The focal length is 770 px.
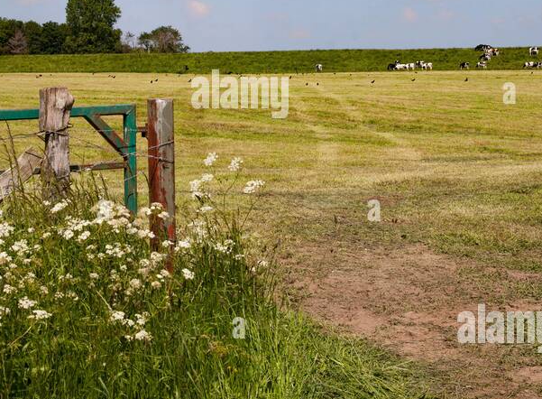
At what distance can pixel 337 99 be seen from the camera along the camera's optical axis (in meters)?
37.5

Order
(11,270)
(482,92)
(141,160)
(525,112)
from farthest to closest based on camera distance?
(482,92) > (525,112) > (141,160) > (11,270)

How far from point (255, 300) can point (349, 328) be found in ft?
5.32

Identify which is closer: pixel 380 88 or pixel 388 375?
pixel 388 375

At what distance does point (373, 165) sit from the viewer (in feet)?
67.7

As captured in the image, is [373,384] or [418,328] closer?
[373,384]

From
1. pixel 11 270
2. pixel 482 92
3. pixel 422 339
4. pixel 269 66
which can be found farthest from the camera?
pixel 269 66

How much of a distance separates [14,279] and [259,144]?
19.6 m

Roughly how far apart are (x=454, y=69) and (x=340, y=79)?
24.9 m

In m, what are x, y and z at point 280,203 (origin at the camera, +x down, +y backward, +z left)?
(0.07, -14.81, -0.18)

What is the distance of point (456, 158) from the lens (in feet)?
73.0

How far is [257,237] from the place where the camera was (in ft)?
25.2

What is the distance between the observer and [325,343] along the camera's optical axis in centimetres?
695

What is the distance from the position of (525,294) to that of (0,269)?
239 inches

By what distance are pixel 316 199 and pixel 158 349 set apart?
10344 mm

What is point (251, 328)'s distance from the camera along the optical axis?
6149 millimetres

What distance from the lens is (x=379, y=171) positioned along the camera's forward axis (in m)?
19.4

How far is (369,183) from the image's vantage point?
57.2ft

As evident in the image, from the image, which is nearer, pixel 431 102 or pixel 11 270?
pixel 11 270

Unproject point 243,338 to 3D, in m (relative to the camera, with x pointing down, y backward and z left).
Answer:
(1.06, -6.01, 0.22)

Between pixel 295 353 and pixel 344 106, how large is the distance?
29.4 meters

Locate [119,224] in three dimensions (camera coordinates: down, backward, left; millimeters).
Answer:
(182, -5724, 1130)

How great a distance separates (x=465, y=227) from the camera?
41.4 ft
